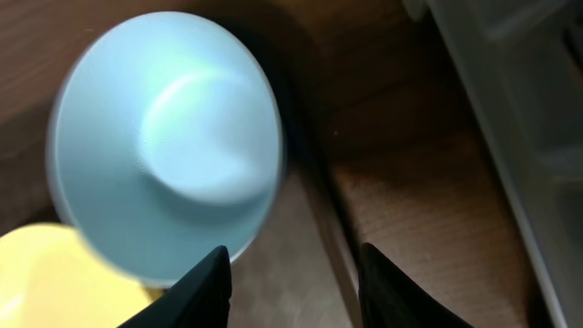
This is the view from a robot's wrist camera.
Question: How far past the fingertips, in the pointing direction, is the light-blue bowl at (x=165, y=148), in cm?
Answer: 9.5 centimetres.

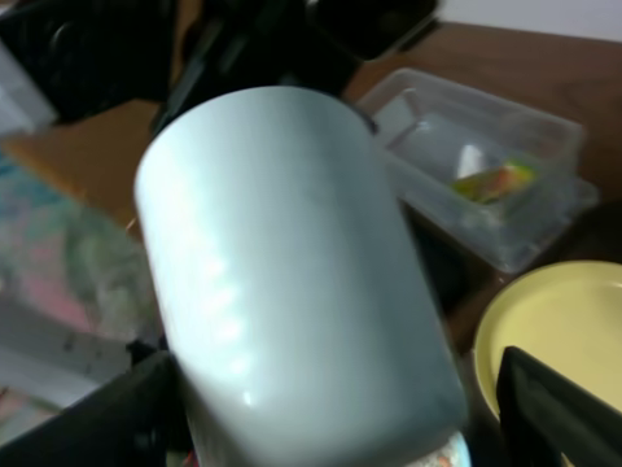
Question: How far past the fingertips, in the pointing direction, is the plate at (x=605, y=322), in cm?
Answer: 23.7 centimetres.

